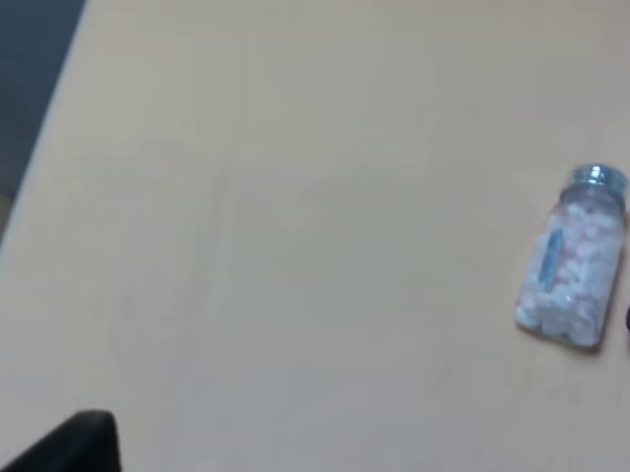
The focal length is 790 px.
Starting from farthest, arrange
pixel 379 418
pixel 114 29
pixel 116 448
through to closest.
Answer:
pixel 114 29 → pixel 379 418 → pixel 116 448

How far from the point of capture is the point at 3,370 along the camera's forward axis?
1.282 feet

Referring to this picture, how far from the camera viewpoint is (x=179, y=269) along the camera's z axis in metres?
0.414

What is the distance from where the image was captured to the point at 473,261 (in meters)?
0.407

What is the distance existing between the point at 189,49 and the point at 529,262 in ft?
0.786

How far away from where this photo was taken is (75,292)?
41.0cm

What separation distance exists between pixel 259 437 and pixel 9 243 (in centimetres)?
17.3

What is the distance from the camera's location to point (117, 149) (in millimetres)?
453

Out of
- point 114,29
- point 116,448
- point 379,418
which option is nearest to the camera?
point 116,448

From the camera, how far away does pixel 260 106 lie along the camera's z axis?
463 mm

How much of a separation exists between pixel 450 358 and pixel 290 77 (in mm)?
196

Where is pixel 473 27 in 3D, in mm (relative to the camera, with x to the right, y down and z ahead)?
(96, -126, 483)

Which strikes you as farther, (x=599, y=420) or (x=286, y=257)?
(x=286, y=257)

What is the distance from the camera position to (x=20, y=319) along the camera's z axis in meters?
0.404

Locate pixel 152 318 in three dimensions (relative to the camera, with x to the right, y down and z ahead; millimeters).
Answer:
(-82, 42, 401)

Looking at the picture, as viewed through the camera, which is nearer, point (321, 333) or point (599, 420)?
point (599, 420)

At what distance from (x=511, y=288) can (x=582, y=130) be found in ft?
0.357

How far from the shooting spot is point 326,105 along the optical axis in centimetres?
46.0

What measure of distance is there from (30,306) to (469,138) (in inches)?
9.88

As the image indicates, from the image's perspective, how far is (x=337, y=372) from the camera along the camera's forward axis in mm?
382

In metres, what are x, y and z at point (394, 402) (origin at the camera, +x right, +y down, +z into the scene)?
(0.038, 0.080, 0.373)

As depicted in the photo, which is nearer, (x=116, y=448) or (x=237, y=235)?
(x=116, y=448)

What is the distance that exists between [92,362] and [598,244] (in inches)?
10.00
